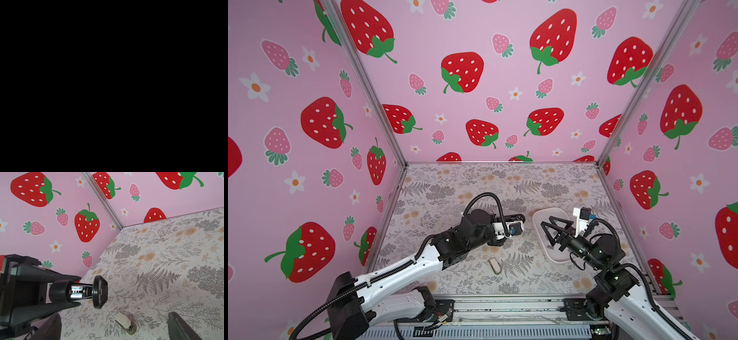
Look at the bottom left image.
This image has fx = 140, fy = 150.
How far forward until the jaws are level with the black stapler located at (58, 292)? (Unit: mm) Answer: roughly 68mm
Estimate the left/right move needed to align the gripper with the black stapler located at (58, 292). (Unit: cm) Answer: left: 6.6cm
